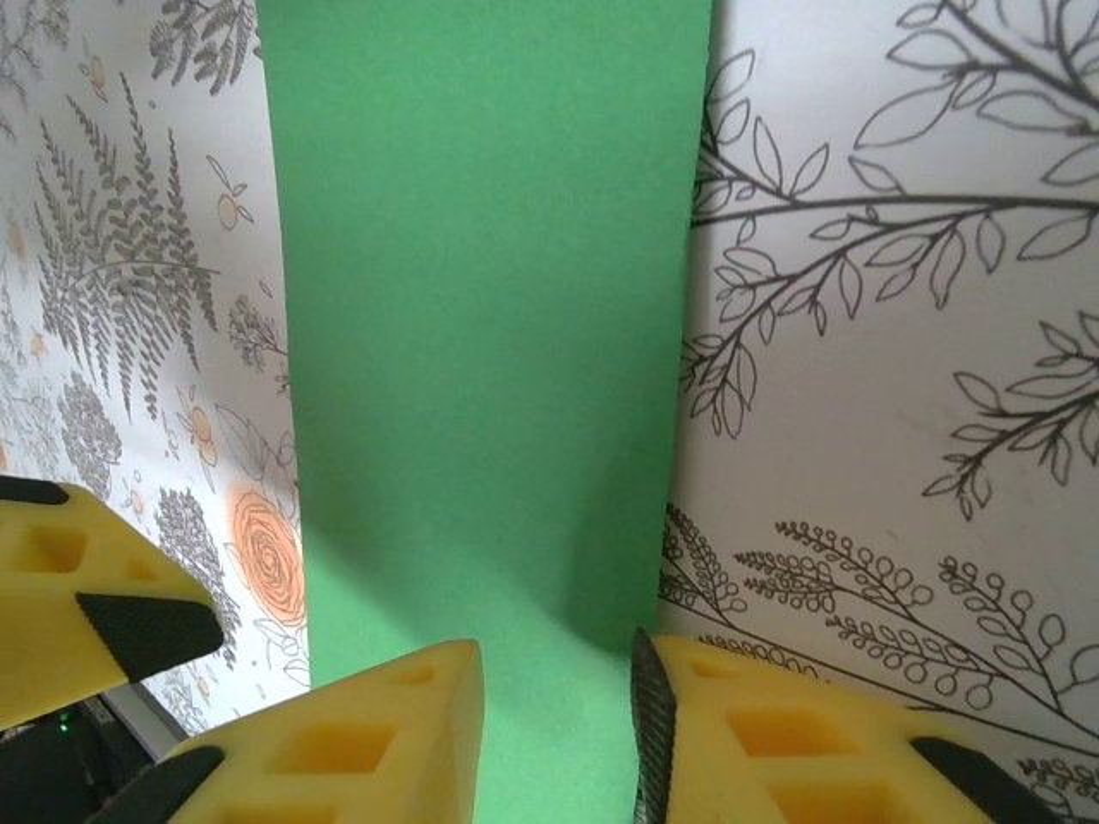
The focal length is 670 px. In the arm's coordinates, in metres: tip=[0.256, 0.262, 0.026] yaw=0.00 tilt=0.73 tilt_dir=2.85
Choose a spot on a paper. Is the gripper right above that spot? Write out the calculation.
Paper: at (880, 527)
Where the gripper would land: (615, 628)
Offset right in the image: about 0.035 m
Offset up in the image: about 0.025 m
Image right, in the arm's axes = (cos(yaw), sin(yaw)) = (cos(0.00), sin(0.00)) = (1.000, 0.000)
Image up, in the arm's axes = (-sin(yaw), cos(yaw)) = (0.000, 1.000)
Move = offset right * image right + offset up * image up = 0.035 * (1.000, 0.000) + 0.025 * (0.000, 1.000) = (0.035, 0.025) m
Target = tip + move = (0.256, 0.262) + (0.035, 0.025) = (0.291, 0.287) m
Distance to move = sqrt(0.035^2 + 0.025^2) = 0.043 m
Lined up (within 0.02 m)? 0.043 >= 0.02, so no
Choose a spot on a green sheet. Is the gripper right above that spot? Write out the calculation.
Green sheet: at (486, 155)
Where the gripper would land: (615, 628)
Offset right in the image: about -0.023 m
Offset up in the image: about 0.070 m
Image right, in the arm's axes = (cos(yaw), sin(yaw)) = (cos(0.00), sin(0.00)) = (1.000, 0.000)
Image up, in the arm's axes = (-sin(yaw), cos(yaw)) = (0.000, 1.000)
Move = offset right * image right + offset up * image up = -0.023 * (1.000, 0.000) + 0.070 * (0.000, 1.000) = (-0.023, 0.070) m
Target = tip + move = (0.256, 0.262) + (-0.023, 0.070) = (0.233, 0.332) m
Distance to move = sqrt((-0.023)^2 + 0.070^2) = 0.074 m
Lined up (within 0.02 m)? 0.074 >= 0.02, so no
